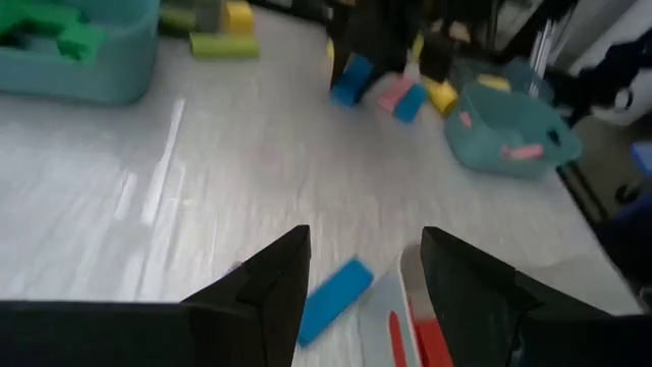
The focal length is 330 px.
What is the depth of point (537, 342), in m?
0.05
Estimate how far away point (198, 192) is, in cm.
27.7
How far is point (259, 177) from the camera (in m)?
0.30
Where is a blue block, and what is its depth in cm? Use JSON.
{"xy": [336, 295], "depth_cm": 24.3}
